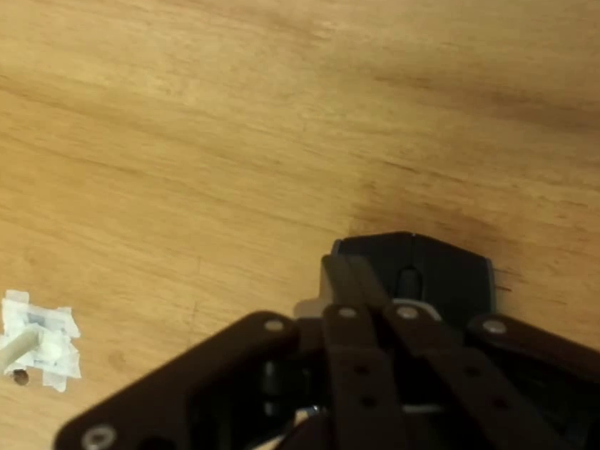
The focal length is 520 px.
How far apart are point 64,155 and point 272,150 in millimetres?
93

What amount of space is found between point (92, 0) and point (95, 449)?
0.184m

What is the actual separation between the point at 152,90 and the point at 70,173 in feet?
0.176

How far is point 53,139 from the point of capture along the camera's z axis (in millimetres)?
219

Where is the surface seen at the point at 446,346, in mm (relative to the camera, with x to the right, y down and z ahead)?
(30, 25, 112)

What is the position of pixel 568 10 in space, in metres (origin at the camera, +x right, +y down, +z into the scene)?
(0.085, -0.068, 0.177)

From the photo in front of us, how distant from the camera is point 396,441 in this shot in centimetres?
7.8

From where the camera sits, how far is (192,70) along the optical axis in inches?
7.98

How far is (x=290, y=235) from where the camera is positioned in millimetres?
209

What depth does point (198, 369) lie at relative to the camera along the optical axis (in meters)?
0.102

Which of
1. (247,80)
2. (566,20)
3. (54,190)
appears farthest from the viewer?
(54,190)

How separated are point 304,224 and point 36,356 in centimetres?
14.9

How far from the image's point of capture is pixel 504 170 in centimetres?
19.0

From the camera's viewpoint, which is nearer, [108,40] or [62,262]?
[108,40]

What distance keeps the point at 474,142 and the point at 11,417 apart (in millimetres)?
252

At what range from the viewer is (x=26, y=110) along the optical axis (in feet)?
0.718

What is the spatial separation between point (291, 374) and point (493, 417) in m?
0.048

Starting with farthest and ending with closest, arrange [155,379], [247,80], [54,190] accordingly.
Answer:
[54,190] → [247,80] → [155,379]

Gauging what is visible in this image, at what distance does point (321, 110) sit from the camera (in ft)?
0.646

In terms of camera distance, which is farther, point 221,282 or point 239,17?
point 221,282

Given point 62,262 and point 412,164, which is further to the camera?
point 62,262

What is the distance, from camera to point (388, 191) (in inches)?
7.80

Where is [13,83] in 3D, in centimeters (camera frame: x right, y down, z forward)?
(-12.5, -6.2, 21.7)
